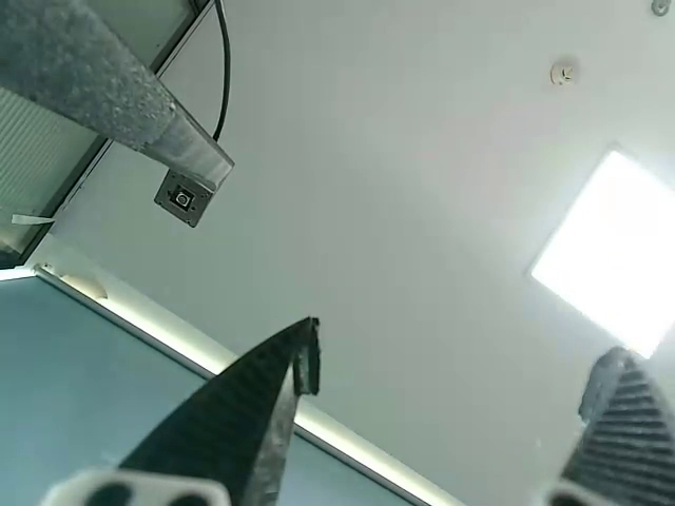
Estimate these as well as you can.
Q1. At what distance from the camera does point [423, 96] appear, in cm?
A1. The camera's distance to point [423, 96] comes out to 88.6 cm.

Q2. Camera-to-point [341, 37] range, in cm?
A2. In this image, the depth of point [341, 37] is roughly 87.6 cm.

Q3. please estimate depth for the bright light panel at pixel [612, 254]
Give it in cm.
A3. The bright light panel at pixel [612, 254] has a depth from the camera of 90.7 cm.

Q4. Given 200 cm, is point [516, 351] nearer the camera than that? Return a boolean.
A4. True

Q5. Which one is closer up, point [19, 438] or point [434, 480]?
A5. Between point [434, 480] and point [19, 438], the nearer to the camera turns out to be point [19, 438].

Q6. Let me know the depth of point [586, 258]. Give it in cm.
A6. Point [586, 258] is at a depth of 90.8 cm.

